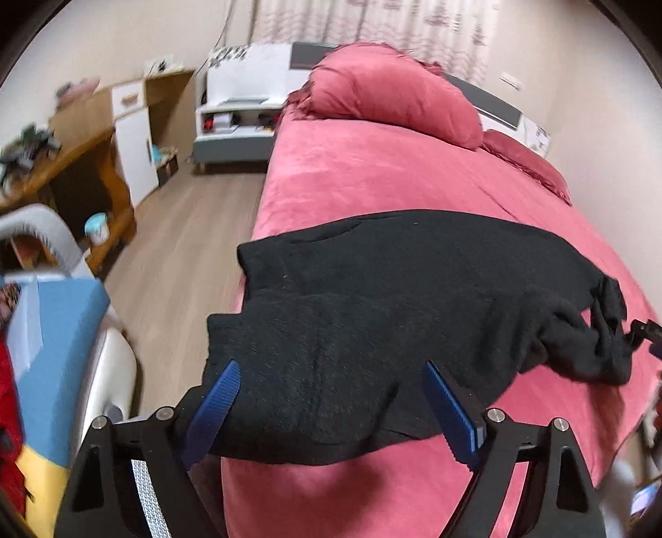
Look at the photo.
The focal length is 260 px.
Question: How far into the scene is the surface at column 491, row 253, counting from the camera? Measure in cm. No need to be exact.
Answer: roughly 29 cm

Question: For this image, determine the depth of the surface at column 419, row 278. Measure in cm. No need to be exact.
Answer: roughly 25 cm

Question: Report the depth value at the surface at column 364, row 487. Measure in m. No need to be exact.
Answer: roughly 0.13 m

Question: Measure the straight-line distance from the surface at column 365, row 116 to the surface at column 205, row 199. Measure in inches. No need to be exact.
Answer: roughly 34 in

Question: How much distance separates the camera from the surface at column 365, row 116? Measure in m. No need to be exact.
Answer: roughly 0.86 m

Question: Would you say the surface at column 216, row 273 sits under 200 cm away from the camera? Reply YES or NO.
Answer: YES

